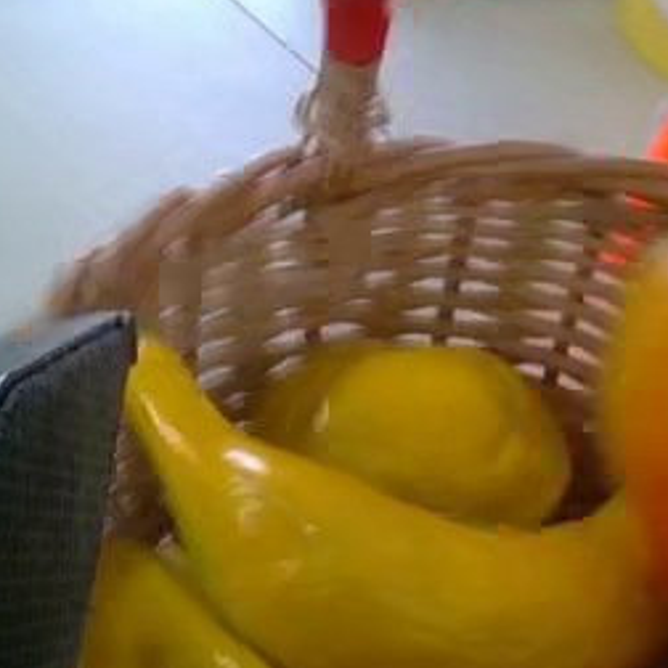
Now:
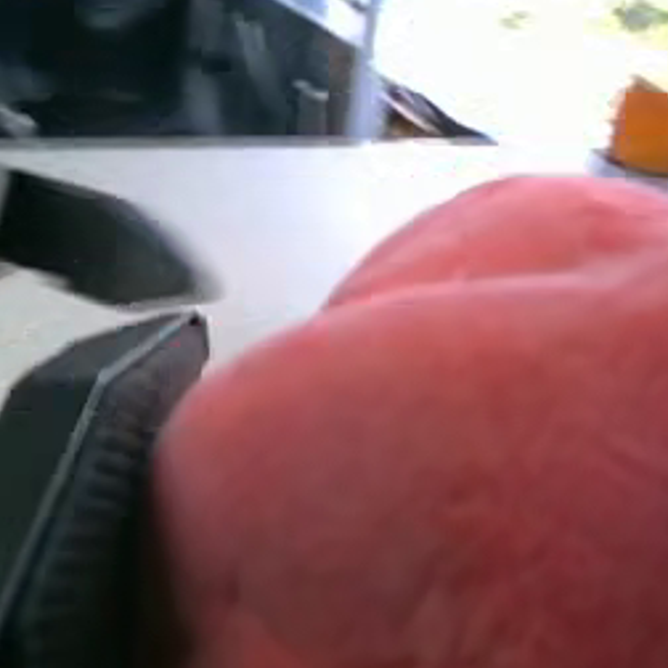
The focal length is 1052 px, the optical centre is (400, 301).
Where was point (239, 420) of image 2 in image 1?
moved
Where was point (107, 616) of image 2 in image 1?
on the gripper
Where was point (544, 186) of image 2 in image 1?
moved
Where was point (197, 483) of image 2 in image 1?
moved
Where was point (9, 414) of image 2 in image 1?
on the gripper
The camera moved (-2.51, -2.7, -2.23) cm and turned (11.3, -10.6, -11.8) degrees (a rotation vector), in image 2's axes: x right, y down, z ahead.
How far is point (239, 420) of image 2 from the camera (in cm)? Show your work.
Match in image 1: it moved, so can't triangulate
Depth by eye ≈ 7.3 cm
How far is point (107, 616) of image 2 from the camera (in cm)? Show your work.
Match in image 1: it moves with the camera, so can't triangulate
Depth by eye ≈ 7.1 cm
